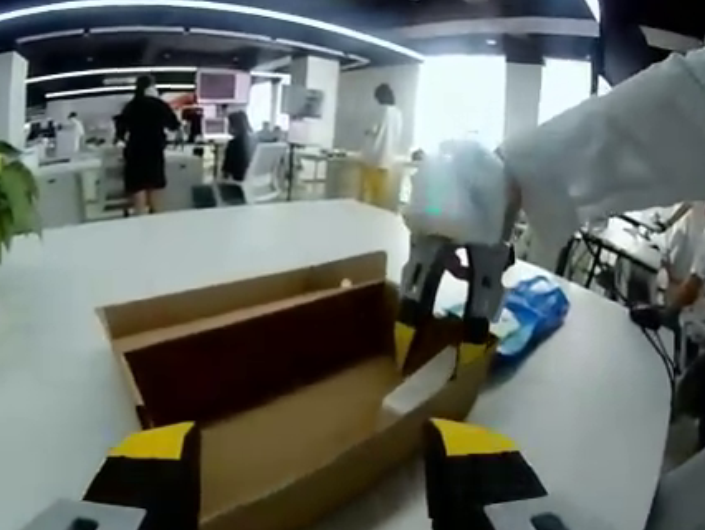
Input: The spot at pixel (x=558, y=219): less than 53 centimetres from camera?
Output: Yes.
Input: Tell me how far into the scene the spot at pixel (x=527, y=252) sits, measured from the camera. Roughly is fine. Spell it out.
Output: Two hundred fifty-one centimetres.
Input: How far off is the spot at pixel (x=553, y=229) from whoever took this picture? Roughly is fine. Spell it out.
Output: Twenty-nine centimetres.
